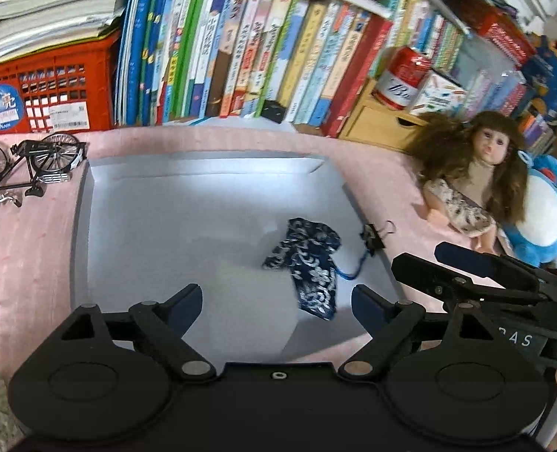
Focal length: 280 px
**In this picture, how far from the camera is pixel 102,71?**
~236mm

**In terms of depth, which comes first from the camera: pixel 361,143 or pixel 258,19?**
pixel 258,19

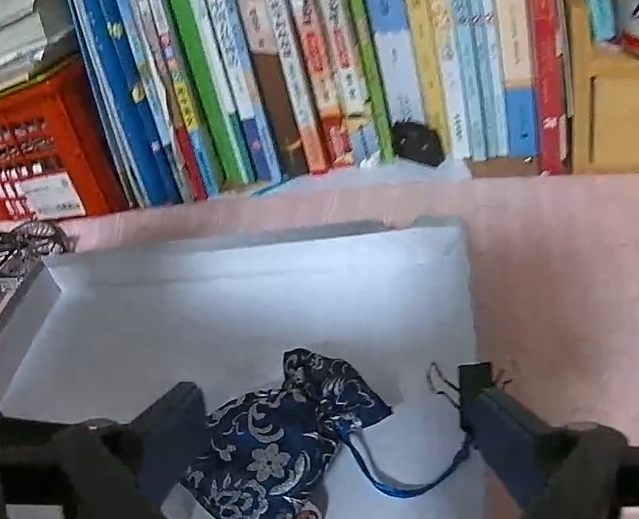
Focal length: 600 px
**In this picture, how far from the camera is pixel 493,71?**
~418mm

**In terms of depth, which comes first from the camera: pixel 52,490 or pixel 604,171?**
pixel 52,490

